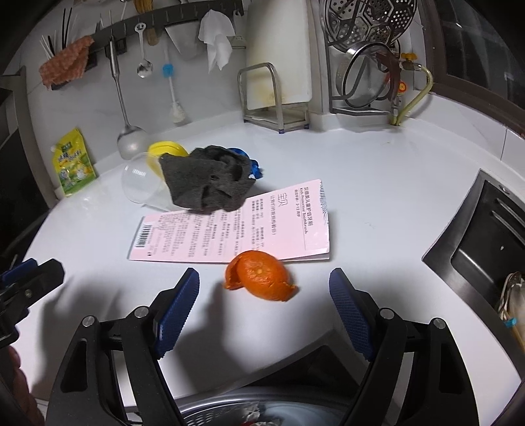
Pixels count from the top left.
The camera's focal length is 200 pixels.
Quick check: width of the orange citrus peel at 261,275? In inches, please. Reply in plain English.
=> The true width of the orange citrus peel at 261,275 is 1.1 in.
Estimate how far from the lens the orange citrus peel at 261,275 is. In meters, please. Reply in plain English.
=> Looking through the camera, the orange citrus peel at 261,275 is about 0.115 m away.
